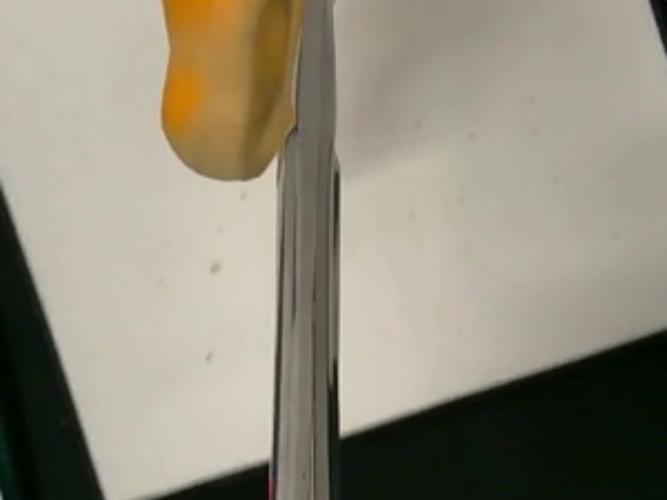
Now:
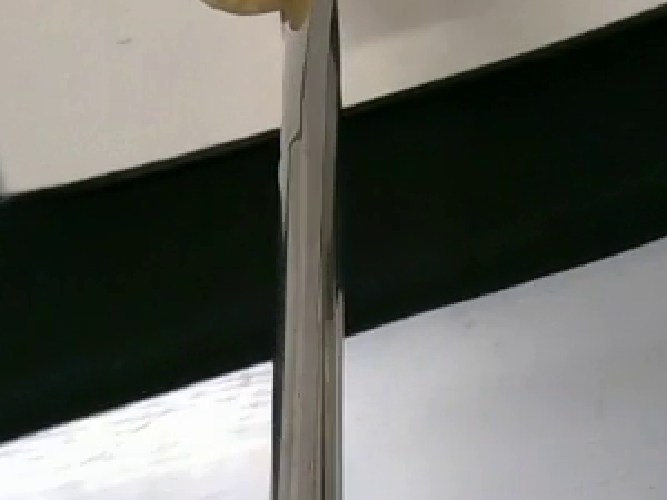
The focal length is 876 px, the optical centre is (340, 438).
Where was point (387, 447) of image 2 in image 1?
out of view
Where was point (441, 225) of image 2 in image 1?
out of view
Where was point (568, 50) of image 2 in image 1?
[618, 354]
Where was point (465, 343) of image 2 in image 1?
out of view
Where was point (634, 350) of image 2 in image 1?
out of view
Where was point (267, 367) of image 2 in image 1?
out of view
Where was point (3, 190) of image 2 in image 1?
out of view
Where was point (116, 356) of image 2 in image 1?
out of view
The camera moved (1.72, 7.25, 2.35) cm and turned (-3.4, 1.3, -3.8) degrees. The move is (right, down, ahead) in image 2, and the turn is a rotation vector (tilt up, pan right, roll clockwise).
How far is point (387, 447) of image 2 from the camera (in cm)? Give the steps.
In image 1: out of view, so can't triangulate
Estimated depth ≈ 28.2 cm
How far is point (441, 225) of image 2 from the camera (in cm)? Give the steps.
In image 1: out of view, so can't triangulate
Estimated depth ≈ 25.5 cm
